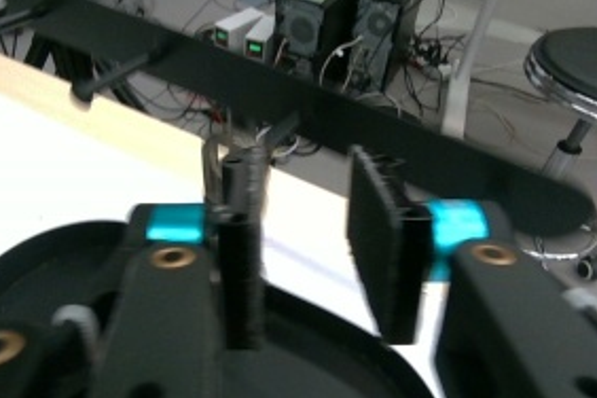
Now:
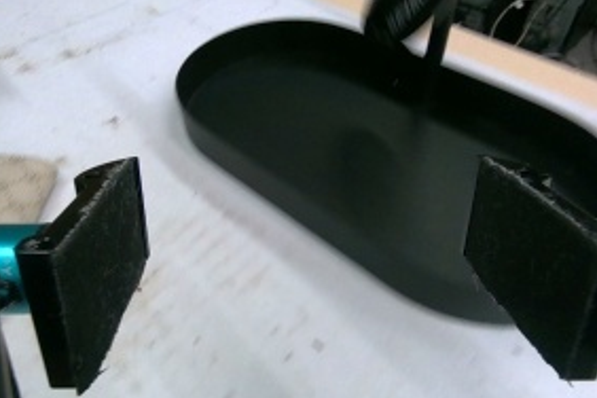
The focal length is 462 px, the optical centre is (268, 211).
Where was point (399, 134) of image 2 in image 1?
[218, 363]
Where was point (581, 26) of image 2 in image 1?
[394, 63]
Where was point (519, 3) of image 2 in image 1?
[339, 51]
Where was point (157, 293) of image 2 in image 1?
out of view
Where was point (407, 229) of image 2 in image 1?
out of view
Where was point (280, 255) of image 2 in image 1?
out of view
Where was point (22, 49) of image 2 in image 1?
out of view
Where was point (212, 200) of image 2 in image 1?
out of view
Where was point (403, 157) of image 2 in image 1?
out of view
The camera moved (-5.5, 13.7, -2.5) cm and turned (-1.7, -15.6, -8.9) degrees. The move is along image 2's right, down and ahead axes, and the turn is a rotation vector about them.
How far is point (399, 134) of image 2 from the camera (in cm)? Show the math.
Match in image 1: (218, 363)
Lens distortion: small
Corrected for the turn = (218, 363) rotated by (1.7, 15.6, 8.9) degrees = (322, 348)
Disparity in y = 348 − 134 = 214 px
Pixels from centre = 348 − 211 = 137 px
Depth = (focal length × move down − pixels from centre × move ahead) ÷ disparity = (462 × 13.7 − 137 × (-2.5)) ÷ 214 = (6329.4 − (-342.5)) ÷ 214 = 6671.9 ÷ 214 = 31.2 cm
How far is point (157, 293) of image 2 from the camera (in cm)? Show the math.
Match in image 1: out of view, so can't triangulate
Estimated depth ≈ 23.7 cm
